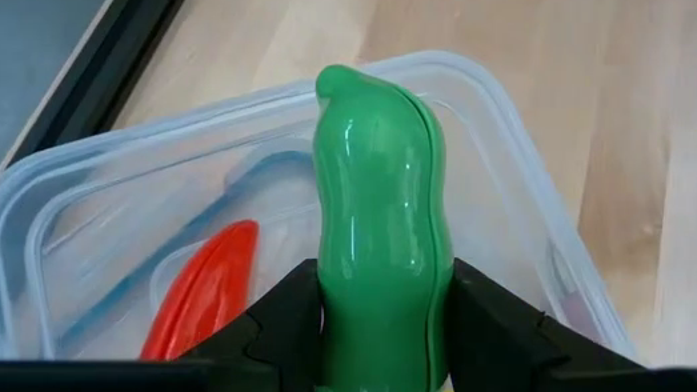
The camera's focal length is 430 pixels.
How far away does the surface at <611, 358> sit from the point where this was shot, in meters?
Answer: Roughly 0.061 m.
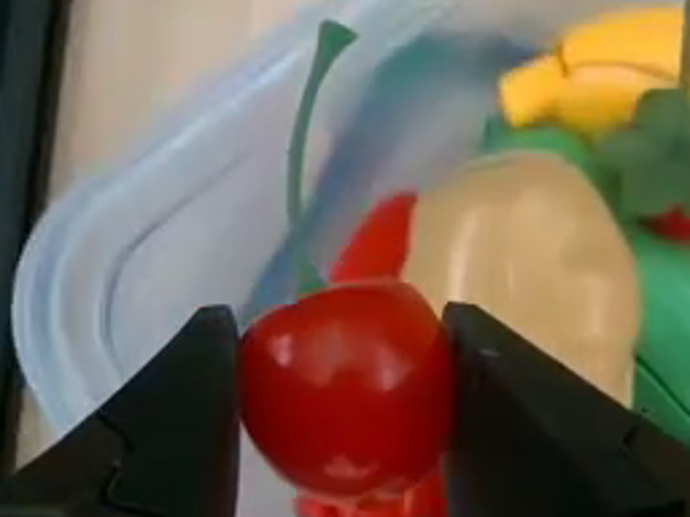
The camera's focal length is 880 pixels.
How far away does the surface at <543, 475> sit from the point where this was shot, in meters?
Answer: Roughly 0.073 m.
